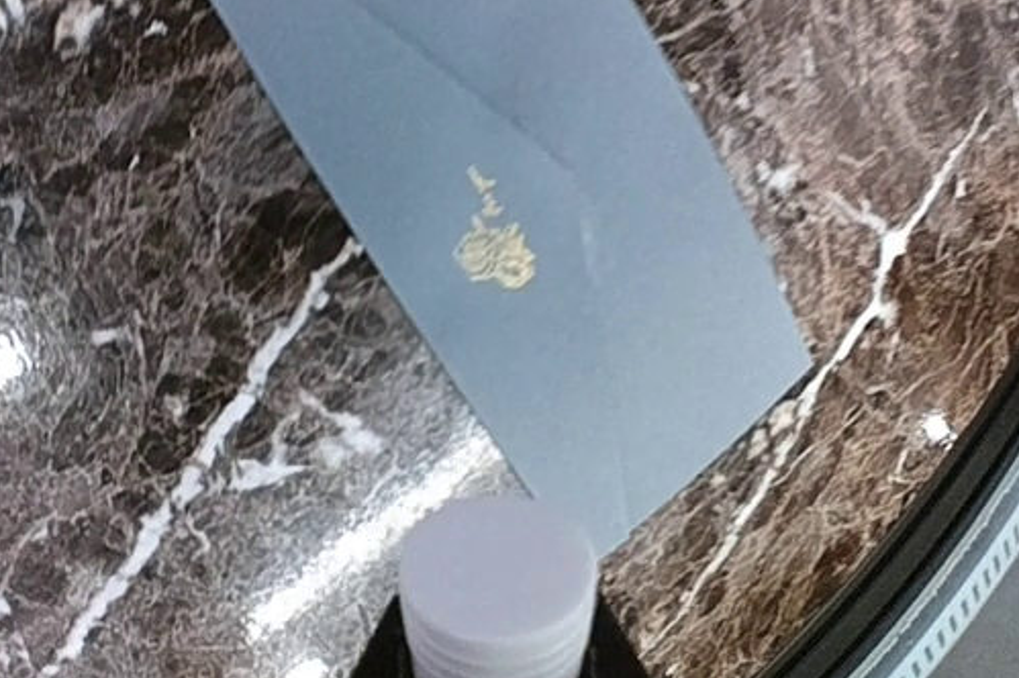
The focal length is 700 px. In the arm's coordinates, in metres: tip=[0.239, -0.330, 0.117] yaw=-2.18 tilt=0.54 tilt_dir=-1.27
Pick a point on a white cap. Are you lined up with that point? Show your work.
White cap: at (495, 570)
Where the gripper would land: (371, 445)
Gap right in the picture: about -0.011 m (as if seen from straight overhead; perspective puts the point's pixel right of the landing spot)
Gap up in the picture: about 0.023 m (as if seen from straight overhead; perspective puts the point's pixel below the landing spot)
Picture right, in the arm's axes = (cos(yaw), sin(yaw)) = (cos(-2.18), sin(-2.18)) = (-0.572, -0.820)
Picture up, in the arm's axes = (-sin(yaw), cos(yaw)) = (0.820, -0.572)
Move = gap right * picture right + gap up * picture up = -0.011 * (-0.572, -0.820) + 0.023 * (0.820, -0.572) = (0.025, -0.004) m
New position = tip + move = (0.239, -0.330) + (0.025, -0.004) = (0.264, -0.334) m
Length of the move = sqrt(0.025^2 + (-0.004)^2) = 0.025 m
Lined up (within 0.02 m)? 0.025 >= 0.02, so no
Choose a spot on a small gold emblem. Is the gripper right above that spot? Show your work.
Small gold emblem: at (491, 254)
Where the gripper would land: (371, 445)
Gap right in the picture: about 0.034 m
Gap up in the picture: about 0.052 m
Picture right, in the arm's axes = (cos(yaw), sin(yaw)) = (cos(-2.18), sin(-2.18)) = (-0.572, -0.820)
Picture up, in the arm's axes = (-sin(yaw), cos(yaw)) = (0.820, -0.572)
Move = gap right * picture right + gap up * picture up = 0.034 * (-0.572, -0.820) + 0.052 * (0.820, -0.572) = (0.023, -0.058) m
New position = tip + move = (0.239, -0.330) + (0.023, -0.058) = (0.262, -0.388) m
Length of the move = sqrt(0.023^2 + (-0.058)^2) = 0.062 m
Lined up (within 0.02 m)? 0.062 >= 0.02, so no
